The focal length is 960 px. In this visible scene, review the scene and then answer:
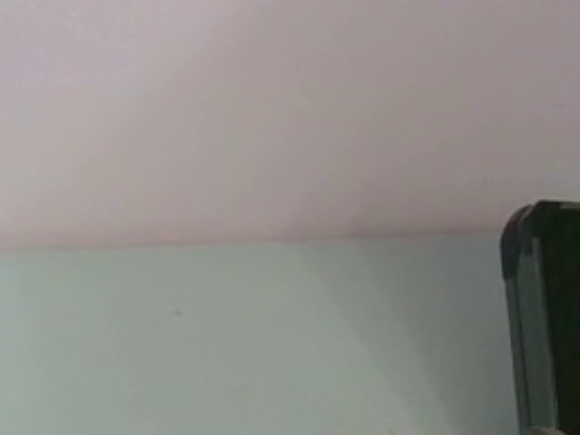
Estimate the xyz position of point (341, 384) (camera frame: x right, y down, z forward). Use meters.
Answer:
(0.039, 0.130, 0.738)

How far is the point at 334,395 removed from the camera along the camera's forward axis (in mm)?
726

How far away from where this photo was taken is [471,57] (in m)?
0.840

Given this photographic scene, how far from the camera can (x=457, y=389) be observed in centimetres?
76.6

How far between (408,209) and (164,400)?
1.123 ft

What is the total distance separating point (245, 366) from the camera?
72.9 centimetres

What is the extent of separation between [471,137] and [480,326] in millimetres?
173

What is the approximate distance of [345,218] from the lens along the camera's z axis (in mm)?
900

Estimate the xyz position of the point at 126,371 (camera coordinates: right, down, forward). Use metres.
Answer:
(-0.121, 0.114, 0.697)

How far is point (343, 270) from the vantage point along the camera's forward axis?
33.84 inches

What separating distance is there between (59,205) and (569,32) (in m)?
0.457

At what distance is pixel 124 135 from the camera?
0.766 m

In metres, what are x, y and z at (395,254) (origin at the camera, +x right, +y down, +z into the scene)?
(0.096, 0.037, 0.900)

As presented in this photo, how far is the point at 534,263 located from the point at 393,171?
259 mm

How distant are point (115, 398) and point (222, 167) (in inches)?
9.18

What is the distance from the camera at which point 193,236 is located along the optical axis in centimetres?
85.0

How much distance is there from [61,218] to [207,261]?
12.8 cm

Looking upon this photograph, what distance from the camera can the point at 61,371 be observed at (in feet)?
2.237
